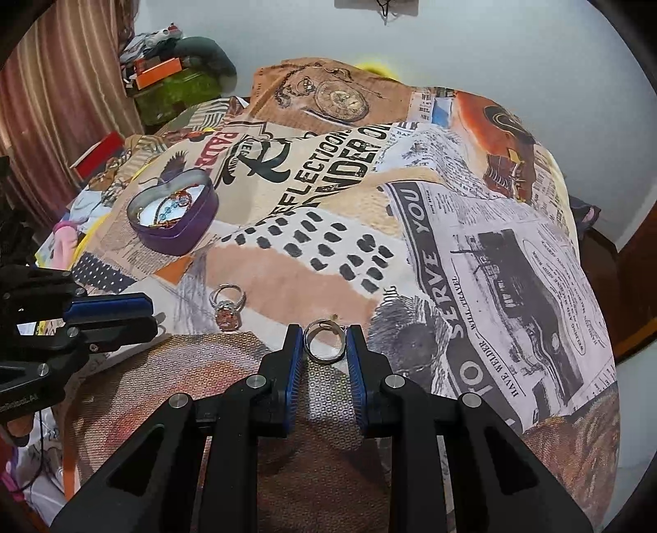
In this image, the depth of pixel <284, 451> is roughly 3 in.
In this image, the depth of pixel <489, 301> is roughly 6 in.
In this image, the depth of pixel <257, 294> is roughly 6 in.
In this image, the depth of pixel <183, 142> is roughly 12 in.
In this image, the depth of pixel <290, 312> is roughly 5 in.
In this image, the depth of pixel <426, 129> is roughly 13 in.
